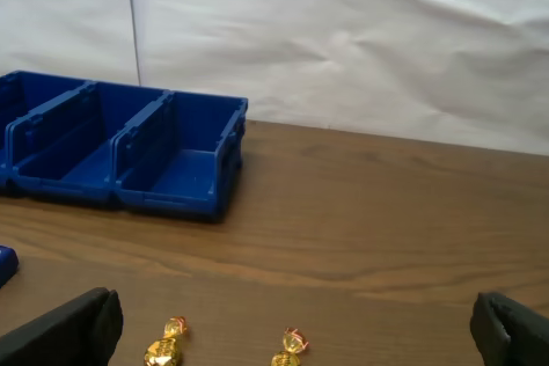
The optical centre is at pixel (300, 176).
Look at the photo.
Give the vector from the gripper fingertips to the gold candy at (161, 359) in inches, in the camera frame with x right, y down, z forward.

(-3.6, 3.5, 5.7)

